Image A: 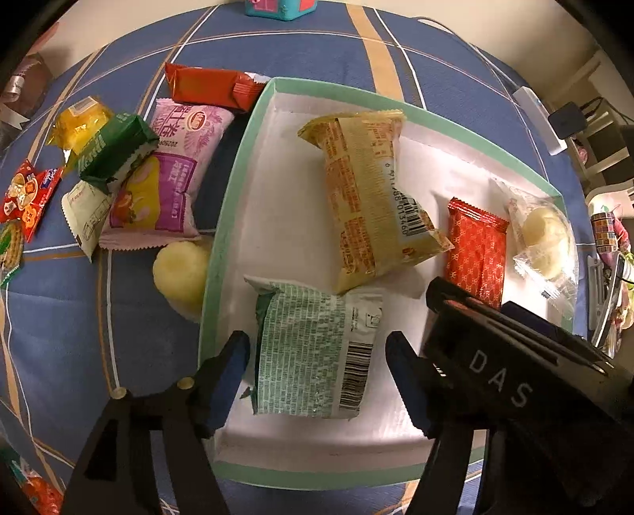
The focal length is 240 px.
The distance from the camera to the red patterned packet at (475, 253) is 133mm.
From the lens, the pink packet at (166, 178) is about 96mm away.
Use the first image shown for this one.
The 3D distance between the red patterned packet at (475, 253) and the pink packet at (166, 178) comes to 183mm.
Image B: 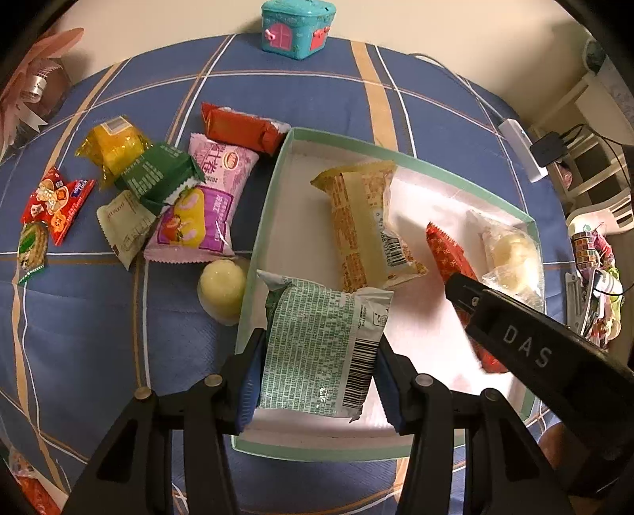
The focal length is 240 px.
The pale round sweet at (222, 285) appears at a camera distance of 130mm.
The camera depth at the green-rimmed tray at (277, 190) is 168mm.
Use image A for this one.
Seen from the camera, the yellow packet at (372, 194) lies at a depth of 99mm.
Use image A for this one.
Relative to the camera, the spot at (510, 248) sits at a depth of 152mm.
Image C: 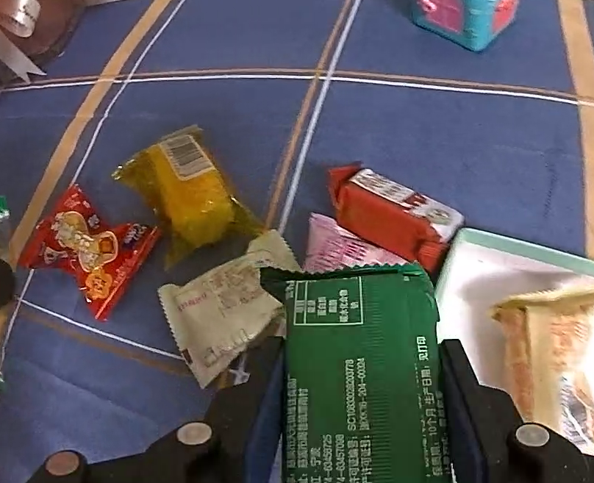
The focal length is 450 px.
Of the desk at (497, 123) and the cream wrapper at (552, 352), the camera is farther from the desk.
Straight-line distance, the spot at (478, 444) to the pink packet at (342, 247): 171mm.
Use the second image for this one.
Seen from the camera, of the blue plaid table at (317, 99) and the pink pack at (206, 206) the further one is the blue plaid table.
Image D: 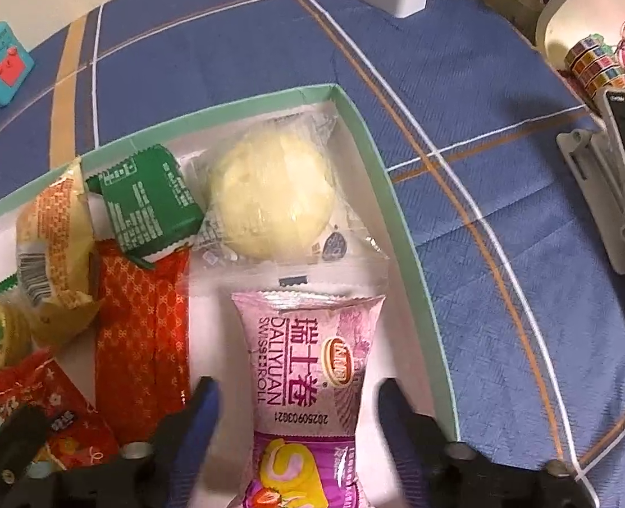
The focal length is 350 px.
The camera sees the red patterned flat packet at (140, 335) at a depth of 149mm.
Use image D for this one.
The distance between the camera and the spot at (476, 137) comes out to 200mm.
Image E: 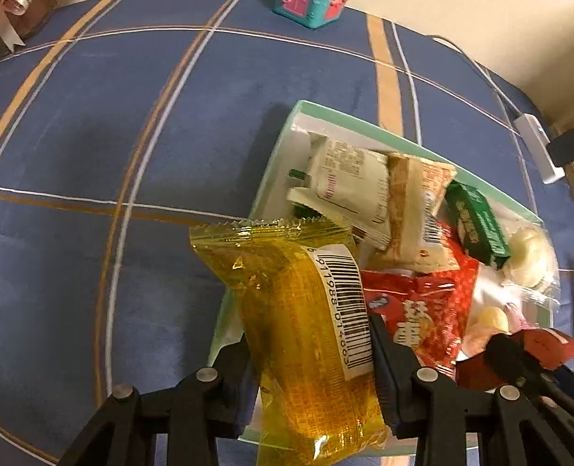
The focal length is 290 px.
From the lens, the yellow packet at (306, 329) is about 84mm away.
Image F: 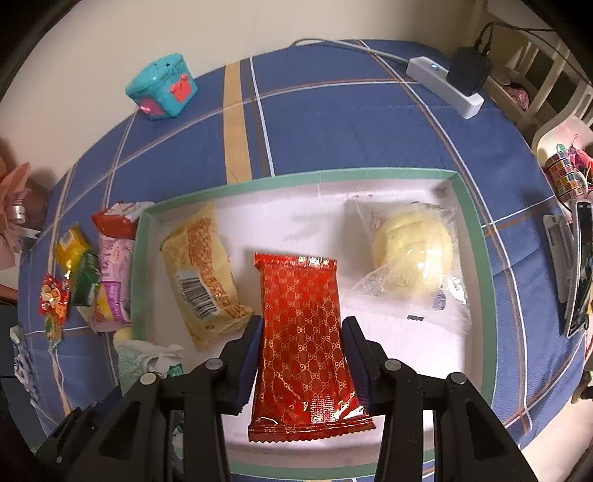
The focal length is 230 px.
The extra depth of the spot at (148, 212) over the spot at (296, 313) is 54mm.
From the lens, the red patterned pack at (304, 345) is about 115mm away.
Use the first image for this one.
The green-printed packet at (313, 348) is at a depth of 99mm.
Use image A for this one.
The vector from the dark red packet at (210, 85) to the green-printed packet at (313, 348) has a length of 158mm.
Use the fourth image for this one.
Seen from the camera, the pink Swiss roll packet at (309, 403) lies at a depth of 116mm.
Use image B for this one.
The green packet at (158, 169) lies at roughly 112mm from the camera.
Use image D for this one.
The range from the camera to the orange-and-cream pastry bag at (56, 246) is 147mm.
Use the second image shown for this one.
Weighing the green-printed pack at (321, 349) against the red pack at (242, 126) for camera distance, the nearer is the green-printed pack.
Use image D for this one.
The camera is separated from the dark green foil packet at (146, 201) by 147mm.
